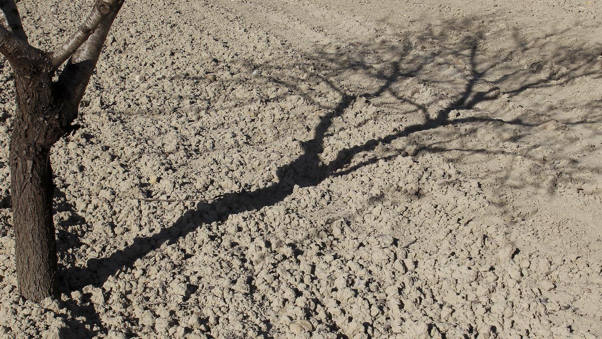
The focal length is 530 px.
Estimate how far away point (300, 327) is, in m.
3.252
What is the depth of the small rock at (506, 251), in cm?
373.2
